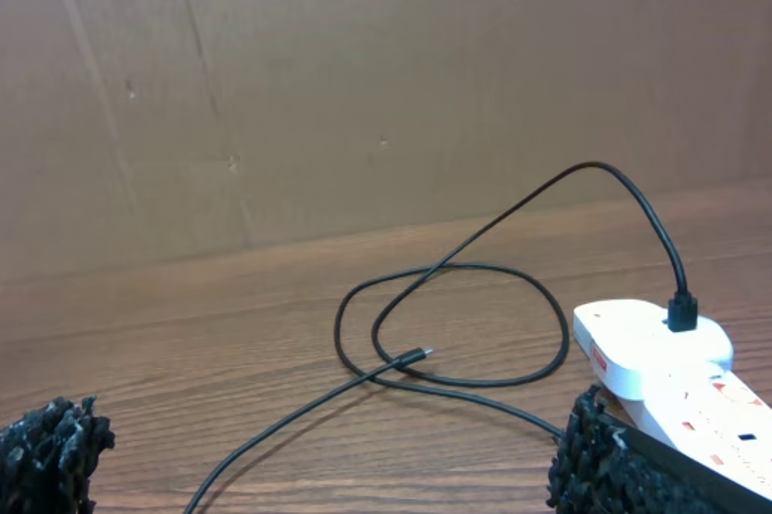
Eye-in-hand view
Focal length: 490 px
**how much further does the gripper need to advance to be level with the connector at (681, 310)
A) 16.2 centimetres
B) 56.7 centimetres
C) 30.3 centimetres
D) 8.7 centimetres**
A) 16.2 centimetres

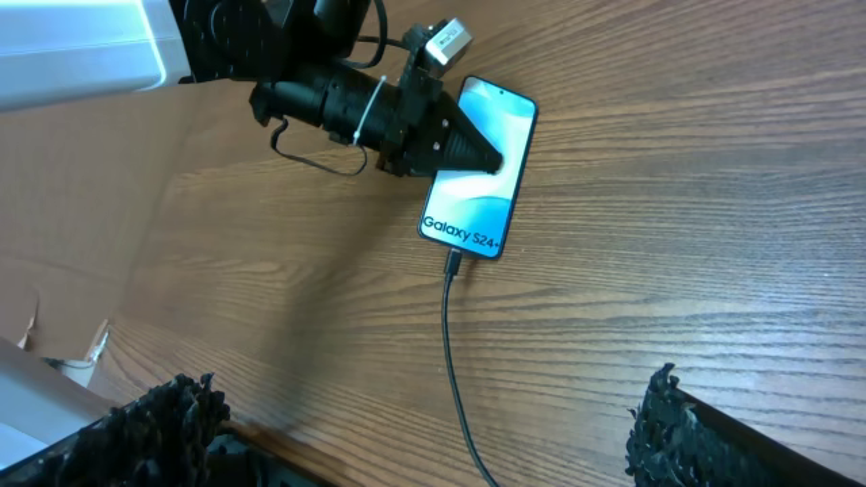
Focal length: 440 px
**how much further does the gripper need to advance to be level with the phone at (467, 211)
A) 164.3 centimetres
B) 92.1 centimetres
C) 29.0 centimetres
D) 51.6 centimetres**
C) 29.0 centimetres

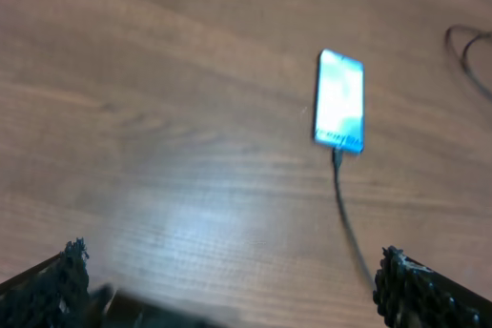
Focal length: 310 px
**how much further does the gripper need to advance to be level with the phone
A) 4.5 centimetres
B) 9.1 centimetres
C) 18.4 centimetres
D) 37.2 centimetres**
D) 37.2 centimetres

